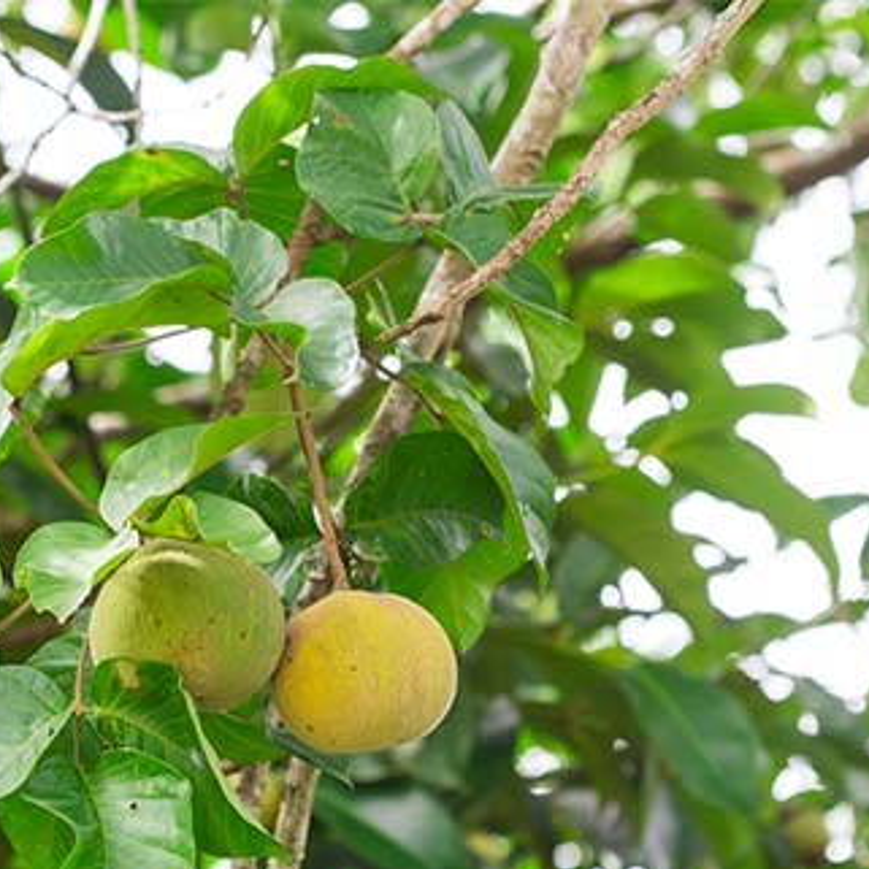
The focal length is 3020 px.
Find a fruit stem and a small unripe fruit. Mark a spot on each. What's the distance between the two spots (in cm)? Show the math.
Fruit stem: at (312, 466), depth: about 112.8 cm
Small unripe fruit: at (193, 618), depth: about 106.5 cm
Difference in the image plane: about 7.0 cm
Depth difference = 112.8 - 106.5 = 6.3 cm
Distance = sqrt(difference in the image plane^2 + depth difference^2) = sqrt(7.0^2 + 6.3^2) = 9.4 cm
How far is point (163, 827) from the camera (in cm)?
103.8
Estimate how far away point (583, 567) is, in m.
1.838
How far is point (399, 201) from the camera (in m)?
1.161
